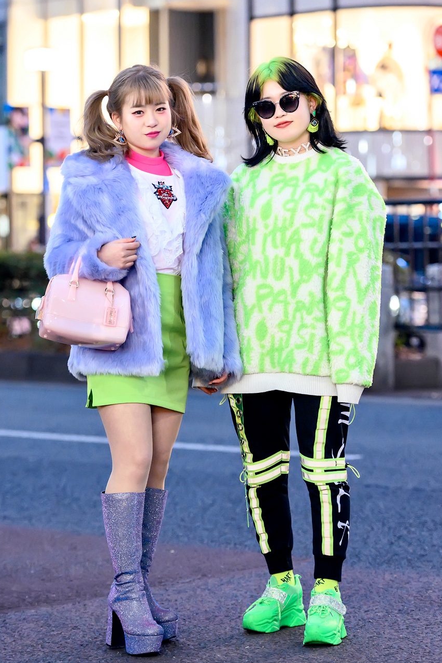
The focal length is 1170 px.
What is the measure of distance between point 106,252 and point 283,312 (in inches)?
24.2

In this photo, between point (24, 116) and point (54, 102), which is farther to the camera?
point (54, 102)

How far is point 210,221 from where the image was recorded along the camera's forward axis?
12.1 ft

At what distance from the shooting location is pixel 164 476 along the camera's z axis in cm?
388

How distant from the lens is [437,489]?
21.8ft

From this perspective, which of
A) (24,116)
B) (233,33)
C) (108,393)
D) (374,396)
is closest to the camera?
(108,393)

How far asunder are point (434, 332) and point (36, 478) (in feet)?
22.2

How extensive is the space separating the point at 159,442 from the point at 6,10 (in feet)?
104

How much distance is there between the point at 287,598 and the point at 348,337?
0.91 m

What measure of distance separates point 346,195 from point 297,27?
82.1ft

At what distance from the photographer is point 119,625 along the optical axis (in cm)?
367

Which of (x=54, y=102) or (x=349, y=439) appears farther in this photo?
(x=54, y=102)

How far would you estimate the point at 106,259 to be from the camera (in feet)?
11.7

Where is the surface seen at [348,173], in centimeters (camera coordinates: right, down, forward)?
(40, -50, 370)

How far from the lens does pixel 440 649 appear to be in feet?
11.7

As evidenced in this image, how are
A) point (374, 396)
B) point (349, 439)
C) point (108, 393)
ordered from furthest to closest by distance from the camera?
point (374, 396) → point (349, 439) → point (108, 393)

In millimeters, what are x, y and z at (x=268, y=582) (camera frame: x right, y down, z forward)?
(168, 894, 4160)

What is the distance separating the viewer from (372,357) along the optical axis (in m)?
3.69

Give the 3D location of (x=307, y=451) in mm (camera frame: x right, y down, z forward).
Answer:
(279, 386, 3775)

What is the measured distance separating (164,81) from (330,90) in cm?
2427

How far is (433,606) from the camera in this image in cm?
412

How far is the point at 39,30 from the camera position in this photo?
1300 inches

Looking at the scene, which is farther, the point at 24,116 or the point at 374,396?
the point at 24,116
